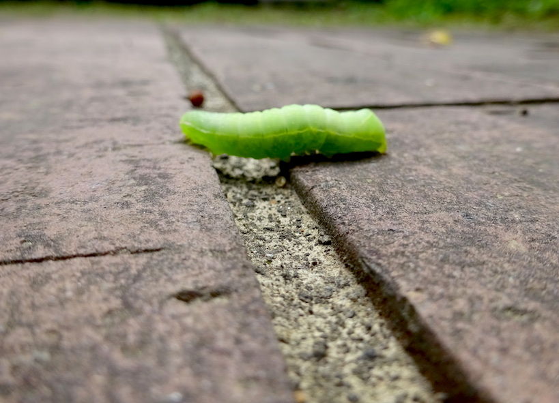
1. Estimate how far from the lens the caterpillar body segment is. Report lengths in millimeters.
210
2. What gripper opening do I need for the caterpillar body segment, in millimeters?
14
3. Compute the real length of the caterpillar body segment. Report lengths in millimeters.
52
